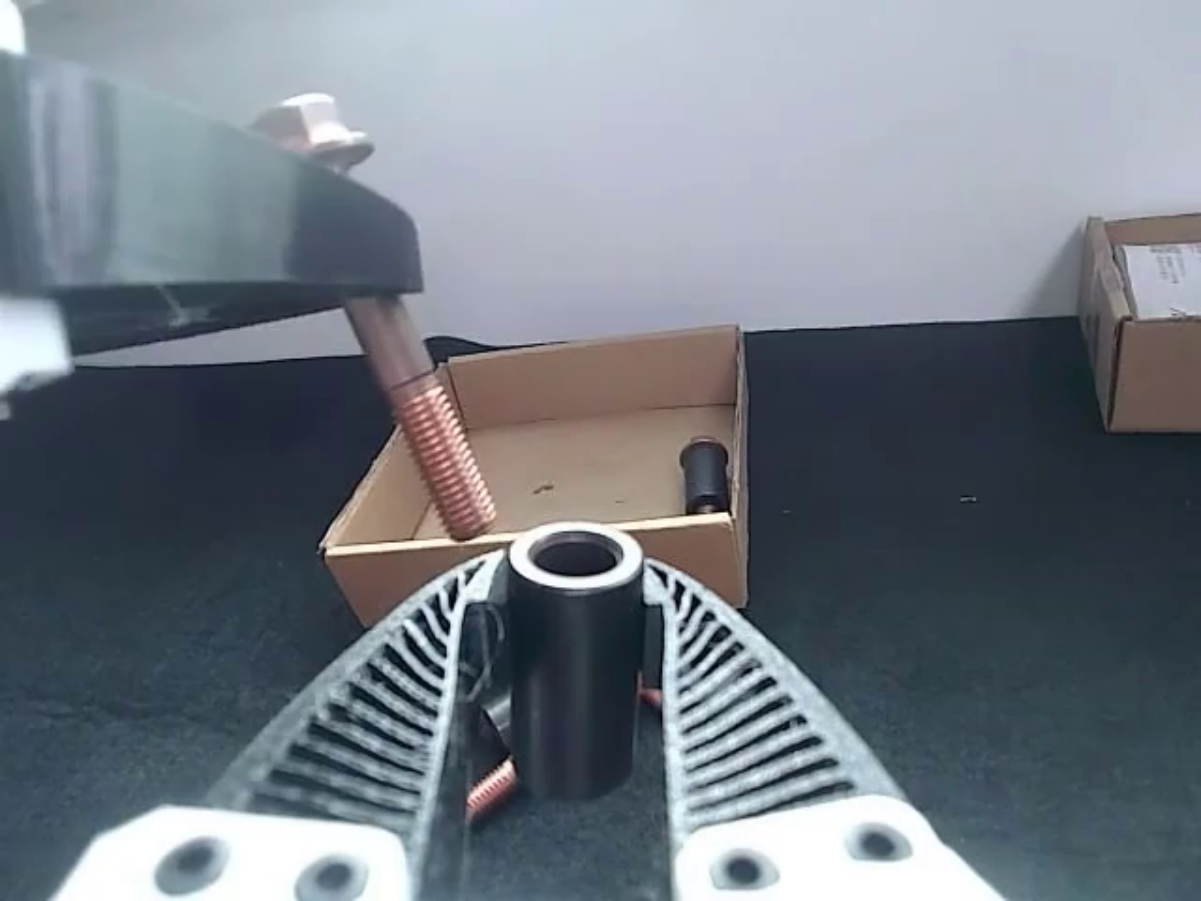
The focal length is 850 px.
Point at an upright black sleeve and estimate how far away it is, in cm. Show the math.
Location: (573, 686)
Edge pixels: (576, 524), (576, 800)
Apparent size = 800 − 524 = 276 px
True size ≈ 4.1 cm
Depth = focal length × true size ÷ apparent size = 850 × 4.1 ÷ 276 = 12.6 cm
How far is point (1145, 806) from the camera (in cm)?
22.2
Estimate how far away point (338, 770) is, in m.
0.088
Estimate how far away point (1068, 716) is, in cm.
24.8
